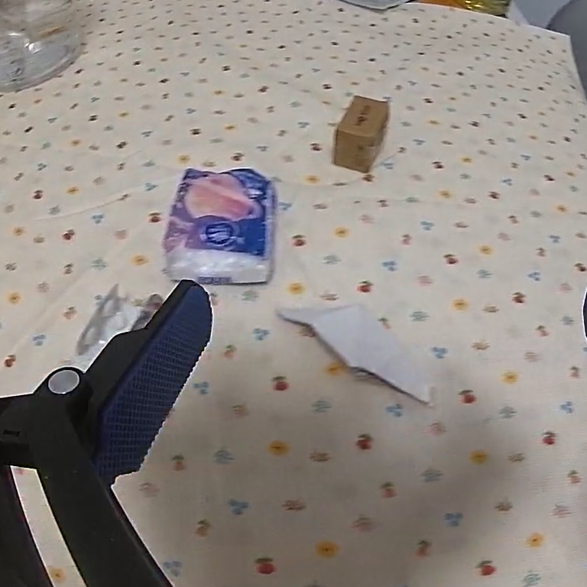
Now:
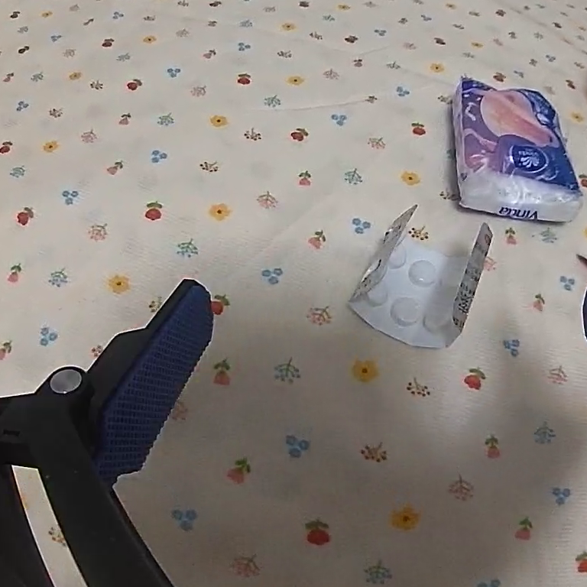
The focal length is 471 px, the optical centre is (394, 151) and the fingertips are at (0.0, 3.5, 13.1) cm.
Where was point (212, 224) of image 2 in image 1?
[9, 307]
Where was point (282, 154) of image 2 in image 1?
[55, 251]
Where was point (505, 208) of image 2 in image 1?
[201, 277]
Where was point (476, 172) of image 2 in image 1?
[172, 251]
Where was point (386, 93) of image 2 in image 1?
[137, 190]
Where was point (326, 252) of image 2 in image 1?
[73, 322]
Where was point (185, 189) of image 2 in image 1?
out of view
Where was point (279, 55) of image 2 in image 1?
[65, 170]
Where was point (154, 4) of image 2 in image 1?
out of view
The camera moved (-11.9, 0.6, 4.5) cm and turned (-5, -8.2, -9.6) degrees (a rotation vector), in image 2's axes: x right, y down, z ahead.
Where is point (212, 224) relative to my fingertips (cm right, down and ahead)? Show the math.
Same point in image 1: (9, 307)
Lens distortion: too large to triangulate
Estimated depth ~ 16.5 cm
Right of the camera ~ -6.8 cm
Down from the camera ~ 2.7 cm
From the fingertips = (right, down, depth) - fingertips = (-6.8, 2.7, 16.5) - (0.0, 3.5, 13.1) = (-6.8, -0.8, 3.4) cm
Between the fingers? no
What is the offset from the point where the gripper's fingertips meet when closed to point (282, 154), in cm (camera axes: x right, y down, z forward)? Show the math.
Same point in image 1: (55, 251)
Lens distortion: too large to triangulate
Estimated depth ~ 19.7 cm
Right of the camera = (x - centre x) * depth / focal length = (282 - 394) * 19.7 / 471 = -4.7 cm
Down from the camera = (y - centre y) * depth / focal length = (154 - 151) * 19.7 / 471 = 0.1 cm
From the fingertips = (right, down, depth) - fingertips = (-4.7, 0.1, 19.7) - (0.0, 3.5, 13.1) = (-4.7, -3.4, 6.6) cm
Between the fingers? no
